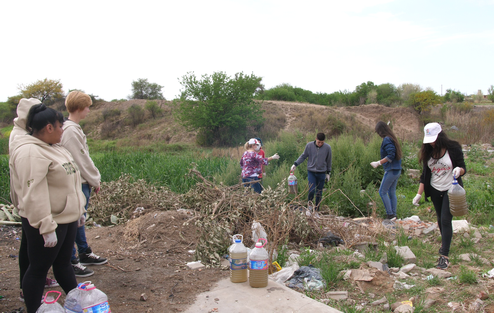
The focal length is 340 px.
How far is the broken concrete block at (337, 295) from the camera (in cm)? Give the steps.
Edges: (326, 294), (348, 293)
Physical size ~ 20.7 cm
Size in pixels = sqrt((348 - 326)**2 + (294 - 293)**2) = 22 px
Depth = focal length * physical size / size in pixels = 340 * 20.7 / 22 = 319.9 cm
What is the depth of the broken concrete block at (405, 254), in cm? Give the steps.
Edges: (396, 245), (410, 263)
Physical size ~ 27.0 cm
Size in pixels = sqrt((410 - 396)**2 + (263 - 245)**2) = 23 px
Depth = focal length * physical size / size in pixels = 340 * 27.0 / 23 = 399.1 cm
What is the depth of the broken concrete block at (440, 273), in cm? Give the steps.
Edges: (425, 270), (451, 276)
Physical size ~ 29.2 cm
Size in pixels = sqrt((451 - 425)**2 + (276 - 270)**2) = 27 px
Depth = focal length * physical size / size in pixels = 340 * 29.2 / 27 = 367.7 cm
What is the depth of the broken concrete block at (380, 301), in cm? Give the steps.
Edges: (371, 305), (386, 298)
Physical size ~ 15.3 cm
Size in pixels = sqrt((386 - 371)**2 + (305 - 298)**2) = 17 px
Depth = focal length * physical size / size in pixels = 340 * 15.3 / 17 = 306.0 cm
